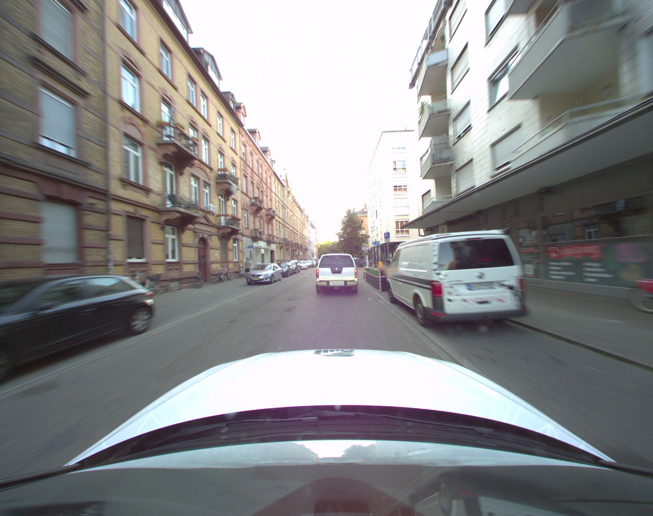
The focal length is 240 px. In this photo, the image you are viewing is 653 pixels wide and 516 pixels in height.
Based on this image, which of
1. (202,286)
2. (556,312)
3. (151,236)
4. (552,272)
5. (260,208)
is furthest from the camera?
(260,208)

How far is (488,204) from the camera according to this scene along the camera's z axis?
1086 cm

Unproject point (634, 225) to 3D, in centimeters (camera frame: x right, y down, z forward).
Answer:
(751, -76, 604)

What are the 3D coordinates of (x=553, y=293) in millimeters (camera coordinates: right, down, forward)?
(6798, 1129, 7480)

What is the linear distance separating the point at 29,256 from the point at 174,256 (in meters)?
7.26

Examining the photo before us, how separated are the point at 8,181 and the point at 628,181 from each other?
16414 millimetres

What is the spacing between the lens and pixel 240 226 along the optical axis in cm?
2417

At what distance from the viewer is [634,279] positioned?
5258mm

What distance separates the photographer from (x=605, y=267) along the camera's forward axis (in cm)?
647

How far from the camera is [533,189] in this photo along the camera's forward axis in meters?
8.39

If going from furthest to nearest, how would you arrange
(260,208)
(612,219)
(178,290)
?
(260,208), (178,290), (612,219)

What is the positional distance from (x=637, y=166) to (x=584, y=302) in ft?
11.0

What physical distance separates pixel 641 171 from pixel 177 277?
60.2ft

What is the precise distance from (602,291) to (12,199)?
16687 mm

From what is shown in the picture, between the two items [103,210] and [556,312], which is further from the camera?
[103,210]

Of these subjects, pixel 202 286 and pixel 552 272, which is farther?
pixel 202 286

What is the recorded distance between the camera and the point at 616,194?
6.14 m

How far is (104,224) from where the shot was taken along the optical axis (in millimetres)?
9891

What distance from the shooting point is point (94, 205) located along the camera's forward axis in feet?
30.7

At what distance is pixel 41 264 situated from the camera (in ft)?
25.0

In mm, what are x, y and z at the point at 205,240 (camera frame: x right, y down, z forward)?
(-9125, -1119, 17778)

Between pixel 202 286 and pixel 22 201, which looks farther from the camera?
pixel 202 286

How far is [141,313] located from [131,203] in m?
8.11
